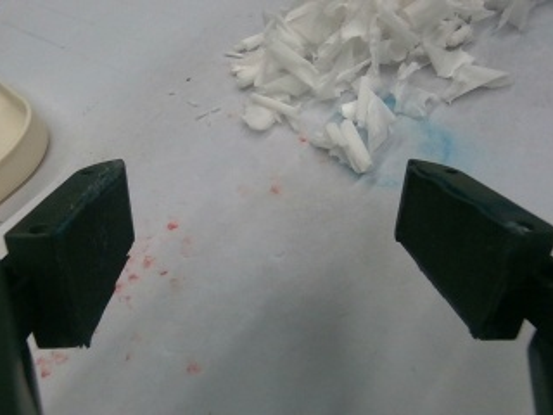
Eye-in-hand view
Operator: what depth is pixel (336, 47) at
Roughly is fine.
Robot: 199 mm
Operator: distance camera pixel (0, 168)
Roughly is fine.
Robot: 169 mm
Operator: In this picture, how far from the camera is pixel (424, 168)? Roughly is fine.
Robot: 90 mm
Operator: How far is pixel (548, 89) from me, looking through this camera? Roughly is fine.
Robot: 163 mm
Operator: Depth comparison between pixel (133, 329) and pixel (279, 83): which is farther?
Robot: Pixel (279, 83)
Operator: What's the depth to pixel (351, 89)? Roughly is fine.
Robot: 181 mm
